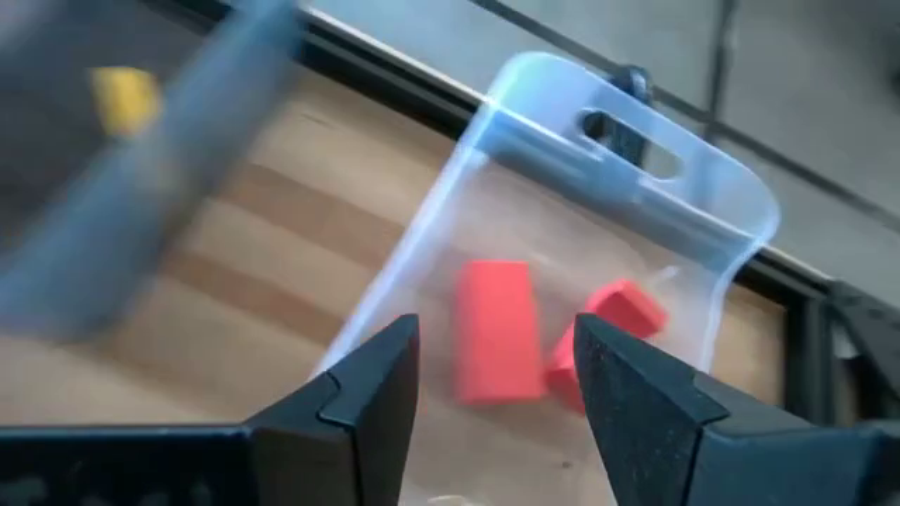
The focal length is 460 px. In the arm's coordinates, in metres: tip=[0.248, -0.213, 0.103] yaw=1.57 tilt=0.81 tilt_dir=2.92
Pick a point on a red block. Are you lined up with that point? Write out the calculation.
Red block: at (498, 363)
Where the gripper would land if lowered vertically: (424, 396)
Gap right in the image ≈ 0.026 m
Gap up in the image ≈ 0.010 m
Image right, in the arm's axes = (cos(yaw), sin(yaw)) = (cos(1.57), sin(1.57)) = (0.001, 1.000)
Image up, in the arm's axes = (-sin(yaw), cos(yaw)) = (-1.000, 0.001)
Move = gap right × image right + gap up × image up = 0.026 × (0.001, 1.000) + 0.010 × (-1.000, 0.001) = (-0.010, 0.026) m
New position = tip + move = (0.248, -0.213) + (-0.010, 0.026) = (0.238, -0.187) m
Distance to move = √((-0.010)² + 0.026²) = 0.028 m
Lined up (within 0.02 m)? 0.028 ≥ 0.02, so no
